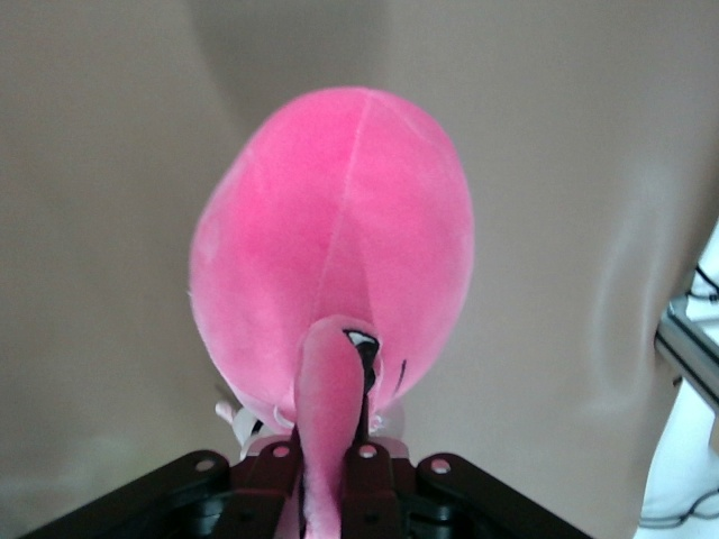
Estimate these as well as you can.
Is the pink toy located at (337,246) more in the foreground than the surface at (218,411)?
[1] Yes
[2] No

1

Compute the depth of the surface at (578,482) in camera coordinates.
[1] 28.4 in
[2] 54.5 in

1

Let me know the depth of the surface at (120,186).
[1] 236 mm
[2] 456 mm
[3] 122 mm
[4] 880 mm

2

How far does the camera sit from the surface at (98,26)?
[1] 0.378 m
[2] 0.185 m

1

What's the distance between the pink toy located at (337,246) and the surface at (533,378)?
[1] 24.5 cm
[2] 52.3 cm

2

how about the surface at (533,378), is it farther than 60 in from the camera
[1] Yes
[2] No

2

